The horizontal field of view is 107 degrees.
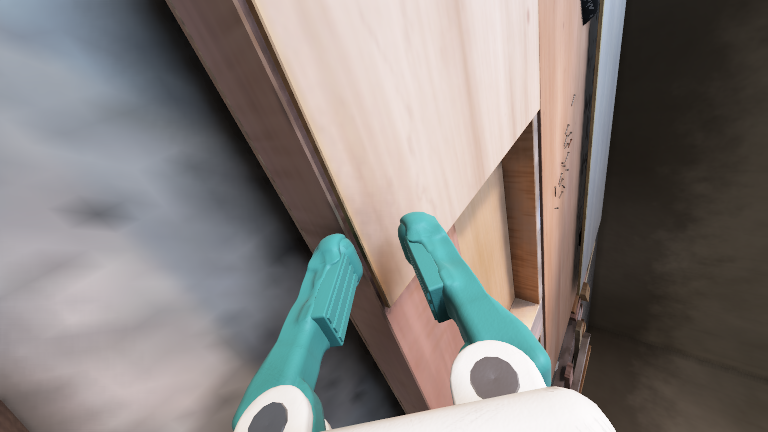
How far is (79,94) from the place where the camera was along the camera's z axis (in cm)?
11.6

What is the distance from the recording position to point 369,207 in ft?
0.413

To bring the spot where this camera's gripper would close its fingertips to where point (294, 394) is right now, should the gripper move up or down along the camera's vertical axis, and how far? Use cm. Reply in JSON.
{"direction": "down", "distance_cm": 2.9}

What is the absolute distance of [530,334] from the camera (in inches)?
2.57

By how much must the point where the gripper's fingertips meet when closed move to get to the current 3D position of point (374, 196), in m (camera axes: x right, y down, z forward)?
(-0.002, -0.021, 0.005)

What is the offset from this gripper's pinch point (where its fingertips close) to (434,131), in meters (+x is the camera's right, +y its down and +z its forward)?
(0.030, -0.059, 0.034)

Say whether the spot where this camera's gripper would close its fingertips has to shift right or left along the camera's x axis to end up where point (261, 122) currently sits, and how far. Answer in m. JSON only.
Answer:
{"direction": "left", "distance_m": 0.045}

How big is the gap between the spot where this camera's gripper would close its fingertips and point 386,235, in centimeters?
1.6

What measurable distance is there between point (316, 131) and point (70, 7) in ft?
0.362

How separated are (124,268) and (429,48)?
0.591ft

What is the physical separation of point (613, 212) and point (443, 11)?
2598 mm

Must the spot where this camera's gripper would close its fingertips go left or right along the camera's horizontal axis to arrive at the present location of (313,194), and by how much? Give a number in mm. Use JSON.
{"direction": "left", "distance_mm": 27}

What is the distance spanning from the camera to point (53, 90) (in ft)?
0.363

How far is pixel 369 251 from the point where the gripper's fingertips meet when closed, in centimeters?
0.9

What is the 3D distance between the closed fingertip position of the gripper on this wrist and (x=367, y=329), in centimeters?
8.7

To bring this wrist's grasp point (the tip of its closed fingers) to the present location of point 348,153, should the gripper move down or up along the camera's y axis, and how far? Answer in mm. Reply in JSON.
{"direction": "up", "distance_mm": 37}

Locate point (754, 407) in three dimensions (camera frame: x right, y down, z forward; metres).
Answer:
(2.702, 1.397, 2.086)

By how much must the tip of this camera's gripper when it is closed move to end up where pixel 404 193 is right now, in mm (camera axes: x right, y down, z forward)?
(12, -24, 21)

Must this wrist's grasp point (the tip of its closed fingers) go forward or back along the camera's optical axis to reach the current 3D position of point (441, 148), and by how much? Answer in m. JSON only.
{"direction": "forward", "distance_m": 0.042}

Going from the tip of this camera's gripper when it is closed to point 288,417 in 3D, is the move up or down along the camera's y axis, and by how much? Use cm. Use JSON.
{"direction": "down", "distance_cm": 3.2}
